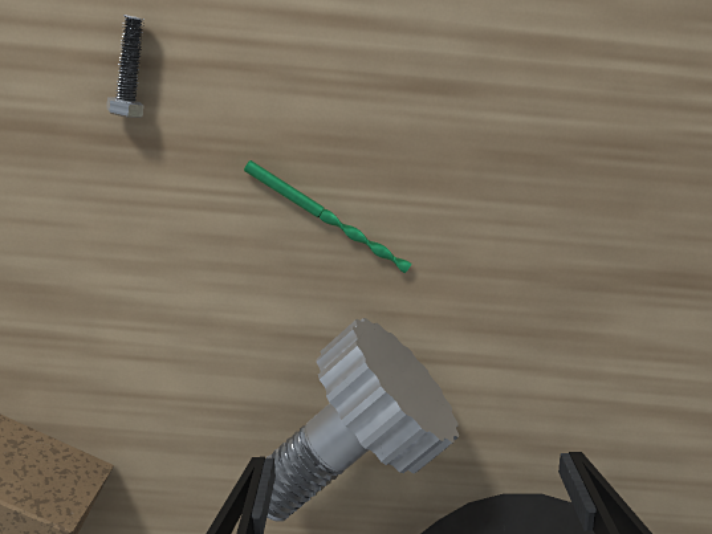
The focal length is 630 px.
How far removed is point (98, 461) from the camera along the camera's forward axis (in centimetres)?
23.5

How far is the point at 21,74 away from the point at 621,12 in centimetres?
18.0

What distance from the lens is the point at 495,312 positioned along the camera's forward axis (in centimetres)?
21.5

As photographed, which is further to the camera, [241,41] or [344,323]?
[344,323]

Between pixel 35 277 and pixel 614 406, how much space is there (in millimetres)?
205

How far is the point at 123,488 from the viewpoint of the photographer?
0.793 feet

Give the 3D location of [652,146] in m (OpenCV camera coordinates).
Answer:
(0.093, -0.038, 0.196)

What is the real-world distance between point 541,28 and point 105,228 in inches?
5.91

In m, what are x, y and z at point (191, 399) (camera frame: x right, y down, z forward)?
(-0.058, 0.047, 0.229)

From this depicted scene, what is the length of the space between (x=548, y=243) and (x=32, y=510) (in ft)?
0.609

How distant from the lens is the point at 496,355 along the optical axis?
220 millimetres

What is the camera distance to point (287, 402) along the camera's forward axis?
8.99 inches

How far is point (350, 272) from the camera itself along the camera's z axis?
0.212 meters

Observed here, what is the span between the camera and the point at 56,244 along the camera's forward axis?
212mm

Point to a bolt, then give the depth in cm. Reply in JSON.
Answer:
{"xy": [370, 407], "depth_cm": 17.6}

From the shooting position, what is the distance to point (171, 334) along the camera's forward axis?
22.1 cm

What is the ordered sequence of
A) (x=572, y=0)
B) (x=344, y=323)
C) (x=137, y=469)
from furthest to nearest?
(x=137, y=469)
(x=344, y=323)
(x=572, y=0)

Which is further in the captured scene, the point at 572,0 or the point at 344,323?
the point at 344,323
